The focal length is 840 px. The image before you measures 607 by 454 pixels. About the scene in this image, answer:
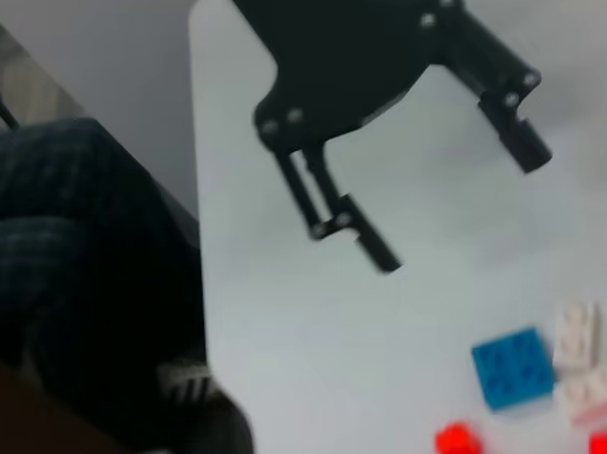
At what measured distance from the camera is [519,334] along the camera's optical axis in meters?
0.38

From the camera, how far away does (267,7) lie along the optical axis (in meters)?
0.33

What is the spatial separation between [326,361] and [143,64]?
47.6 centimetres

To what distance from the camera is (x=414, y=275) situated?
0.45m

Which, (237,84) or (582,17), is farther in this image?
(237,84)

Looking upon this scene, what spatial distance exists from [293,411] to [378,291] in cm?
7.7

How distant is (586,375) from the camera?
358mm

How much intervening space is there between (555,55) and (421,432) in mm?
232

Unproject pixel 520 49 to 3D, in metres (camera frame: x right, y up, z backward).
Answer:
(0.128, 0.105, -0.500)

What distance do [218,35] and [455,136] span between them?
264 mm

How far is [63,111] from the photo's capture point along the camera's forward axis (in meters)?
2.25

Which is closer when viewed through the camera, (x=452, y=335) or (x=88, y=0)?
(x=452, y=335)

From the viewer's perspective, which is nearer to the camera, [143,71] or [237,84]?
[237,84]

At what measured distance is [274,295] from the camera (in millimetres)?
488

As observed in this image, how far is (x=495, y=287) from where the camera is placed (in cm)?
41.7

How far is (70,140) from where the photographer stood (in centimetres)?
126.9

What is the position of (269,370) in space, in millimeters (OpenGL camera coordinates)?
(-19, -78, -458)

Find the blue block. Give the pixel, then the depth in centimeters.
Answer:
[512,368], 37.5 centimeters
